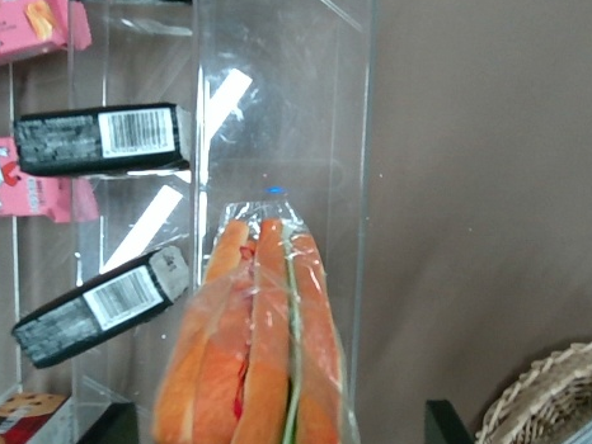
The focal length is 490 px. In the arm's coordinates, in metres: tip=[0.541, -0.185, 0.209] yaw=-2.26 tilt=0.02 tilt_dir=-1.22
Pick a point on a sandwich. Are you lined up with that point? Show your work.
Sandwich: pixel (262, 377)
Where the gripper would land: (286, 405)
Offset right in the image ≈ -0.005 m
Offset up in the image ≈ 0.015 m
Image right, in the arm's axes = (cos(yaw), sin(yaw)) = (cos(-2.26), sin(-2.26)) = (-0.636, -0.772)
Image up, in the arm's axes = (-sin(yaw), cos(yaw)) = (0.772, -0.636)
Move = offset right · image right + offset up · image up = -0.005 · (-0.636, -0.772) + 0.015 · (0.772, -0.636) = (0.015, -0.006) m
Goal = tip + move = (0.541, -0.185) + (0.015, -0.006) = (0.556, -0.191) m
Distance to move = √(0.015² + (-0.006)²) = 0.016 m
Lined up (within 0.02 m)? 0.016 < 0.02, so yes
